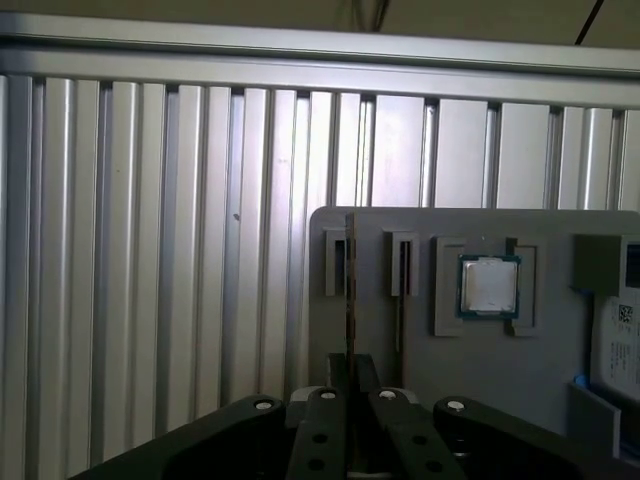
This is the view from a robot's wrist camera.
The camera is separated from point (154,430) by 24.4 cm.
The camera is separated from point (306,255) by 24.4 cm.
The camera is separated from point (202,78) by 23.9 cm.
The camera is separated from point (175,235) by 24.2 cm.
The camera is separated from point (336,358) by 16.3 cm.
